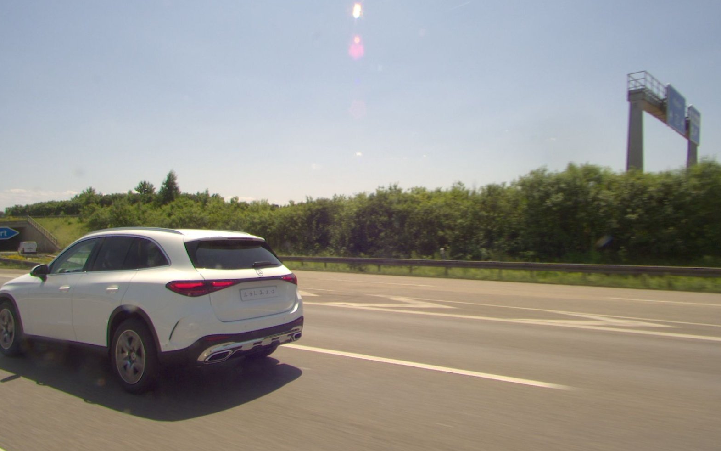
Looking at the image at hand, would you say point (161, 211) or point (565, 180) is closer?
point (565, 180)

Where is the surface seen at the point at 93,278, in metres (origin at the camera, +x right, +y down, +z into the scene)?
(-2.90, 0.55, 4.86)

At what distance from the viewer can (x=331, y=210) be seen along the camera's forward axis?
110ft

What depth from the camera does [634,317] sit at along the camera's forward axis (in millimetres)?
9339

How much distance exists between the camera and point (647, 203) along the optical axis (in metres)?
19.4

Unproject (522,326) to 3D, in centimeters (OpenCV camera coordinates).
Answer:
(291, 176, 810)

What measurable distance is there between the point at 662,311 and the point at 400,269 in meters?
15.6

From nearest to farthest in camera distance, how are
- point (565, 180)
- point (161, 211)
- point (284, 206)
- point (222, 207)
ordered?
point (565, 180)
point (284, 206)
point (222, 207)
point (161, 211)

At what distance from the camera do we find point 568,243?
21718 mm

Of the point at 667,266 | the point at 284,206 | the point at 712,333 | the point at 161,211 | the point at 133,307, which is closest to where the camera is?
the point at 133,307

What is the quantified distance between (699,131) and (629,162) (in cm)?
1455

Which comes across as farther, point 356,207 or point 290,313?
point 356,207

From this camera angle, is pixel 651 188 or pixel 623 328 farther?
pixel 651 188

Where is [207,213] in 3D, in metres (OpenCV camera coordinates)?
(-16.20, -1.20, 47.58)

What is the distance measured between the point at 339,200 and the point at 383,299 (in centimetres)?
2548

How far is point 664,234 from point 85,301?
20.5m

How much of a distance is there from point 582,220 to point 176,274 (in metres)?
20.9

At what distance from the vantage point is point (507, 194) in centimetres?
2384

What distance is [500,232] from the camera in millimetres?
25175

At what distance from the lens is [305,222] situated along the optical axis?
111ft

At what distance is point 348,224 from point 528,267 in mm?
15074

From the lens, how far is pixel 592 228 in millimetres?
20814

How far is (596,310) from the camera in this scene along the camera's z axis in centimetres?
1030
